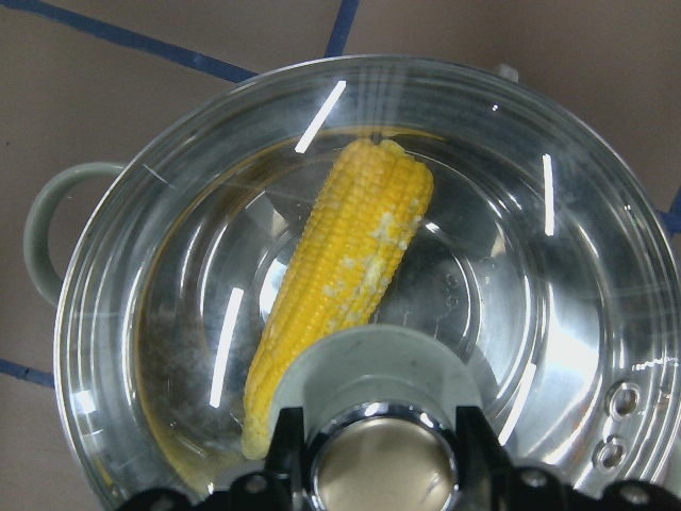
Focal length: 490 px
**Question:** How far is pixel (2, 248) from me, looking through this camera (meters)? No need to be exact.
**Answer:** 0.33

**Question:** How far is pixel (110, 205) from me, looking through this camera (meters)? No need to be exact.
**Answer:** 0.18

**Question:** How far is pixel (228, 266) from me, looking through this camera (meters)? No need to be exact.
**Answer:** 0.26

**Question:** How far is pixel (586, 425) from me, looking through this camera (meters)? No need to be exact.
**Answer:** 0.22

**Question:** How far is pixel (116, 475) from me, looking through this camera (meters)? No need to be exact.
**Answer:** 0.20

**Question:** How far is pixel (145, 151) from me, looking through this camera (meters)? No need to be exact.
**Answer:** 0.18

